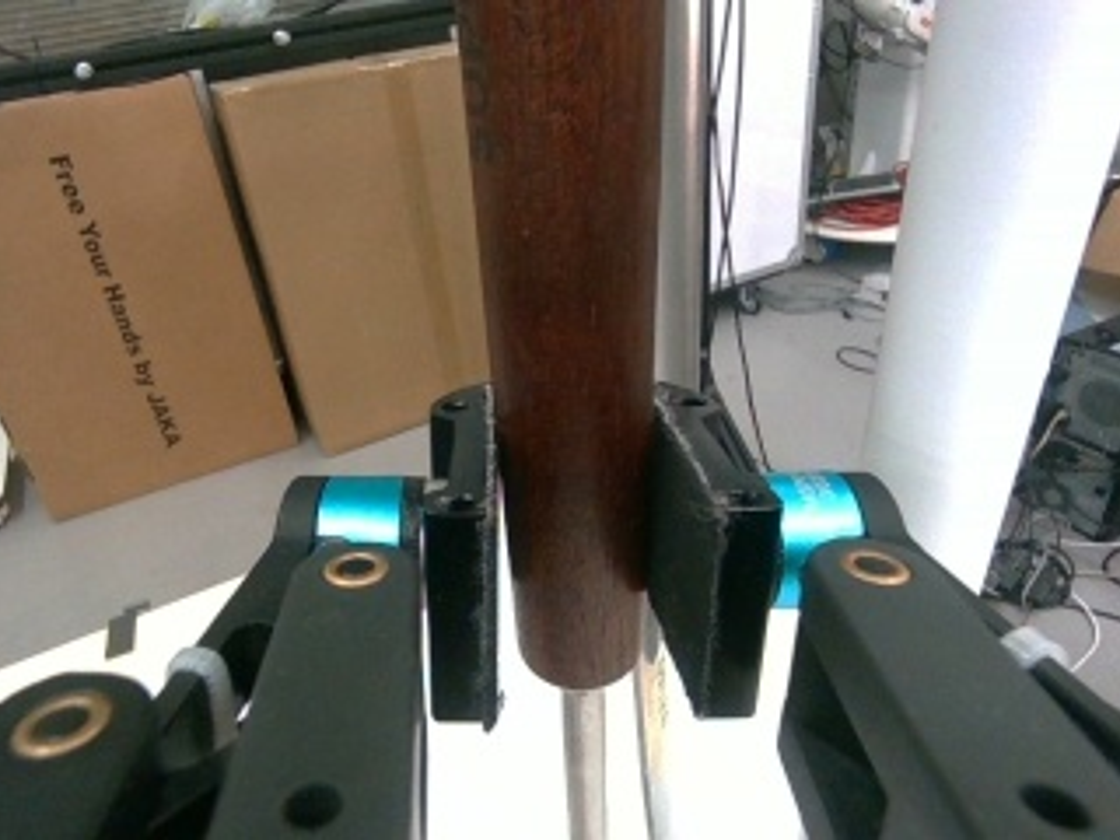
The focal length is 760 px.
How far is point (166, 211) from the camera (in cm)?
170.8
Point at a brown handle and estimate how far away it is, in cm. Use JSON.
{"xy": [558, 57], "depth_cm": 7.0}
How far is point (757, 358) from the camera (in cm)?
222.6
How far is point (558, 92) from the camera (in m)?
0.072
